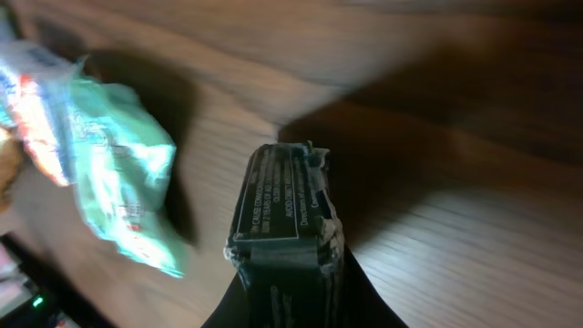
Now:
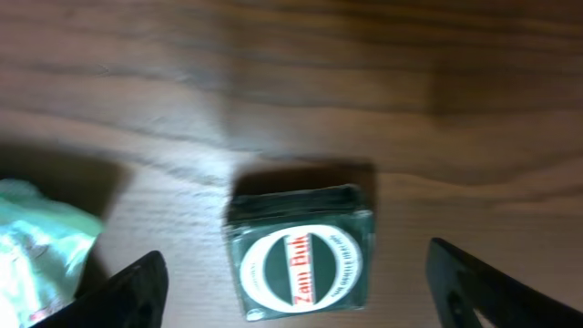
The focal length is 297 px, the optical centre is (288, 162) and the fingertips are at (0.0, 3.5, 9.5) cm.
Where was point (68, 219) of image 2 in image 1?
[143, 127]
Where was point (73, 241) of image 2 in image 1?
[151, 153]
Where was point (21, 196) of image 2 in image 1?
[121, 99]
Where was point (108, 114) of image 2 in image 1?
[192, 24]
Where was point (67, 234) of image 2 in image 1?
[142, 142]
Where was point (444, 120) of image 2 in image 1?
out of view
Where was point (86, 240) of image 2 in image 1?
[162, 156]
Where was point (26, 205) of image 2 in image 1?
[118, 106]
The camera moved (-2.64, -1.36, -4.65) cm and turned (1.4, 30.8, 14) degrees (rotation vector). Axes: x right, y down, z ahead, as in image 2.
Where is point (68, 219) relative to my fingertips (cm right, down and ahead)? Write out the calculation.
Same point in image 1: (143, 127)
Lens distortion: small
With the camera's turn undone = (143, 127) rotated by (-1.4, -30.8, -14) degrees = (-172, 202)
Parallax in x = -172 - 68 = -240 px
Pixels from centre = -172 - 288 = -460 px
Depth = (focal length × move right - pixels from centre × move ahead) / parallax = (297 × (-2.64) - (-460) × (-4.65)) / (-240) = (-784.08 - 2139) / (-240) = -2923.08 / (-240) = 12.2 cm
Right of the camera ≈ -9.2 cm
Down from the camera ≈ 2.4 cm
From the fingertips = (right, down, depth) - fingertips = (-9.2, 2.4, 12.2) - (0.0, 3.5, 9.5) = (-9.2, -1.1, 2.7) cm
Between the fingers? no
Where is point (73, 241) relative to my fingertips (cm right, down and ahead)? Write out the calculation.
Same point in image 1: (151, 153)
Lens distortion: small
With the camera's turn undone = (151, 153) rotated by (-1.4, -30.8, -14) degrees = (-138, 239)
Parallax in x = -138 - 73 = -211 px
Pixels from centre = -138 - 288 = -426 px
Depth = (focal length × move right - pixels from centre × move ahead) / parallax = (297 × (-2.64) - (-426) × (-4.65)) / (-211) = (-784.08 - 1980.9) / (-211) = -2764.98 / (-211) = 13.1 cm
Right of the camera = (x - centre x) × depth / focal length = (73 - 288) × 13.1 / 297 = -9.5 cm
Down from the camera = (y - centre y) × depth / focal length = (241 - 162) × 13.1 / 297 = 3.5 cm
From the fingertips = (right, down, depth) - fingertips = (-9.5, 3.5, 13.1) - (0.0, 3.5, 9.5) = (-9.5, 0.0, 3.6) cm
Between the fingers? no
